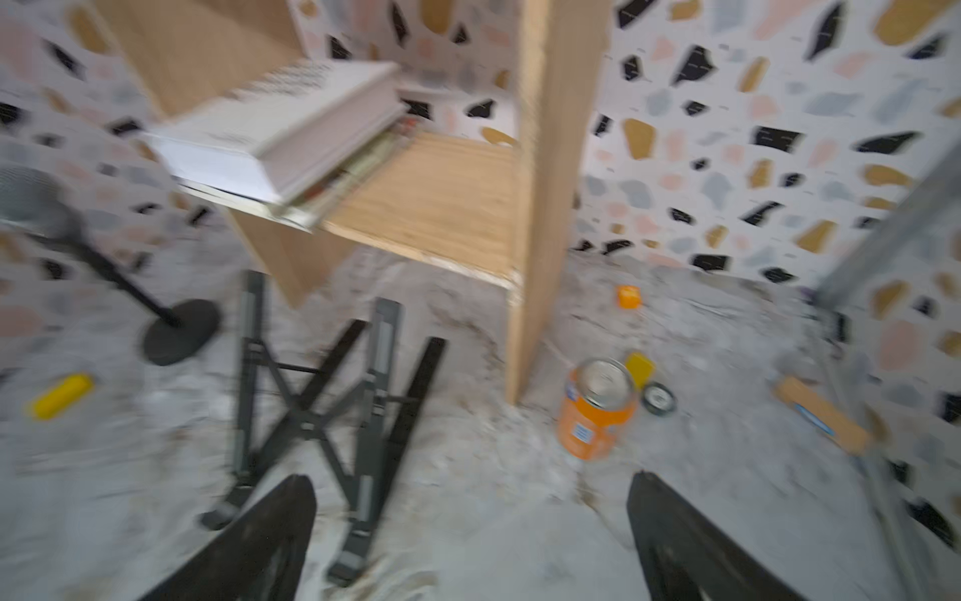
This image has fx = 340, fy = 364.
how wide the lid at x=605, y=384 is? About 5.1 centimetres.
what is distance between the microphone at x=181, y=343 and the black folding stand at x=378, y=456 Looks like 39.5 centimetres.
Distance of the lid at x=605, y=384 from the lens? About 32.0 centimetres from the camera.
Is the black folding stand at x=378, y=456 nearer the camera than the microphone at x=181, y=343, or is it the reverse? Closer: the black folding stand
